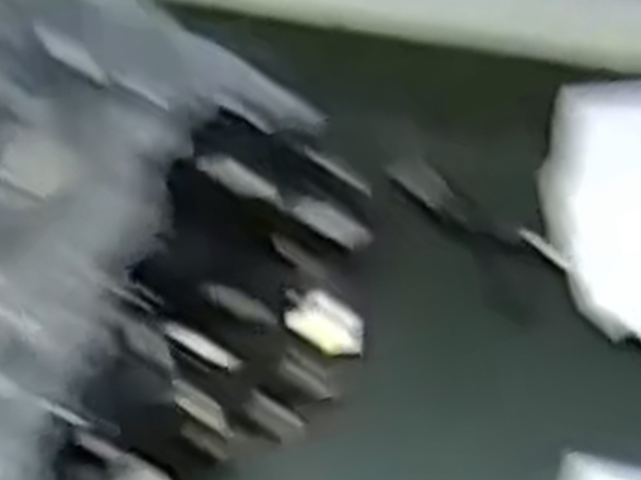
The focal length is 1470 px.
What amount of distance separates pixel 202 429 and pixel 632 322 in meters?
0.133

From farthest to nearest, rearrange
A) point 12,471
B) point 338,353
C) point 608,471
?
point 338,353 → point 608,471 → point 12,471

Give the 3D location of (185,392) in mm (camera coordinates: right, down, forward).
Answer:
(-39, 45, 443)

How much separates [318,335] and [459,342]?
0.044 metres

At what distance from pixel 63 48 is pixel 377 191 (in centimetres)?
11.5

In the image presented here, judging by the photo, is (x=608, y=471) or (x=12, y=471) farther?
(x=608, y=471)

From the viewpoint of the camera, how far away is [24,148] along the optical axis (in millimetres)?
424

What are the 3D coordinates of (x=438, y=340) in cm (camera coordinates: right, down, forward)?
(3.7, 3.2, 46.6)

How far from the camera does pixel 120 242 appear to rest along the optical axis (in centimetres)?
42.4

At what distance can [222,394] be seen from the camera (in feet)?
1.457

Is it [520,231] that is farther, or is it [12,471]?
[520,231]

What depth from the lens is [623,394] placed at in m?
0.442

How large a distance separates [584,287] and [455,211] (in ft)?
0.164

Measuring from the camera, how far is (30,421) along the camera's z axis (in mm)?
383

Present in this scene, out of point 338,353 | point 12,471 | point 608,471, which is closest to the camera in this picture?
point 12,471

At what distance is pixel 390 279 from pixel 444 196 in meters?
0.032

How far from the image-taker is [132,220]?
1.405 feet

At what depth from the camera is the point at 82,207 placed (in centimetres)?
42.4

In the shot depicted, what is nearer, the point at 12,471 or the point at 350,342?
the point at 12,471

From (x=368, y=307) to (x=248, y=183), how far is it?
56 millimetres

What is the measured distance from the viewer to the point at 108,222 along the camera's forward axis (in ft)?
1.392

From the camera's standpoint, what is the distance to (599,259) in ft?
1.501

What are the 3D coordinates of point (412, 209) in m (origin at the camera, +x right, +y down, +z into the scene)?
(0.030, -0.010, 0.479)
